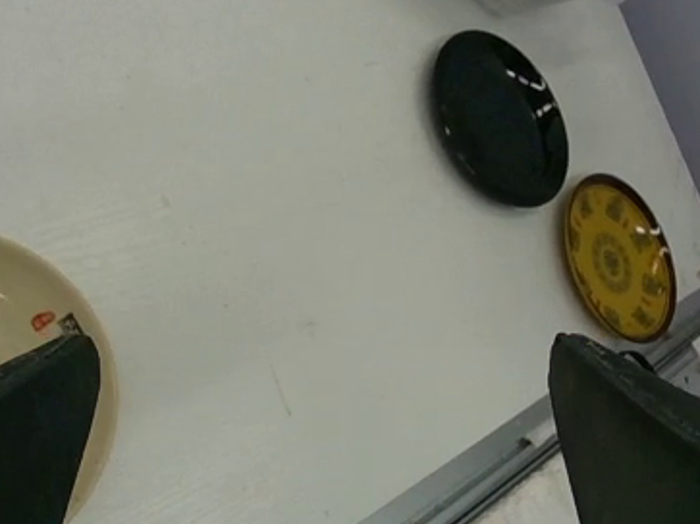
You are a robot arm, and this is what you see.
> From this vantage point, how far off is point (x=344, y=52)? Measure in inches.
about 20.6 inches
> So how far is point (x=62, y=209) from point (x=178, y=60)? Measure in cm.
about 12.0 centimetres
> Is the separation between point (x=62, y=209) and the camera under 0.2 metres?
no
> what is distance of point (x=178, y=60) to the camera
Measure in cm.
about 44.0 centimetres
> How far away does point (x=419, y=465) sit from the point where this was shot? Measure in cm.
about 46.8 centimetres
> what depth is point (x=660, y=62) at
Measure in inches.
about 32.0 inches
